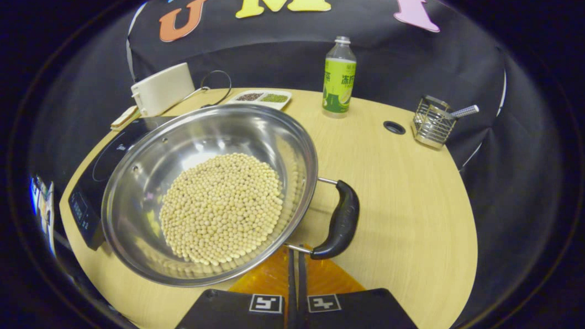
Question: Tell me how far into the scene the shiny steel pot located at (269, 136) sits, measured from the camera. No need to be exact. Use a full sentence.
Answer: In this image, the depth of the shiny steel pot located at (269, 136) is roughly 22 cm.

Question: For the log: distance between the shiny steel pot located at (269, 136) and the spot at (388, 181)? No need to be exact. Use a full sentence.
Answer: The actual distance between the shiny steel pot located at (269, 136) and the spot at (388, 181) is close to 18 cm.

Question: Tell me the distance from the viewpoint to the spot at (380, 96). No need to be exact. Use a full sentence.
Answer: The depth of the spot at (380, 96) is 55 cm.

Question: Which is at a greater distance from the camera, the spot at (238, 208) or the spot at (243, 92)? Use a full sentence.
Answer: Of the pair the spot at (238, 208) and the spot at (243, 92), the one farther out is the spot at (243, 92).

Question: What's the camera's distance to the spot at (387, 221)? No need to be exact. Use a full sentence.
Answer: The spot at (387, 221) is at a depth of 19 cm.

